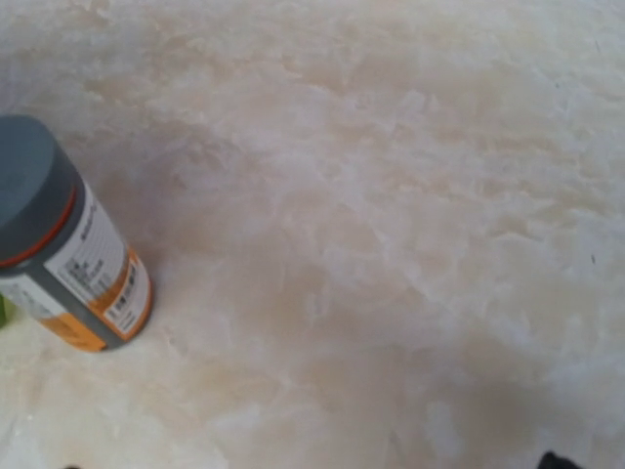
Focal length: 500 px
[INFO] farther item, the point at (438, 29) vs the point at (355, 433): the point at (438, 29)
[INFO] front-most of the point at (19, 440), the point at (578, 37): the point at (19, 440)
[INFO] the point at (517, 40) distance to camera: 31 centimetres
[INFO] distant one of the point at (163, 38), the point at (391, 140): the point at (163, 38)
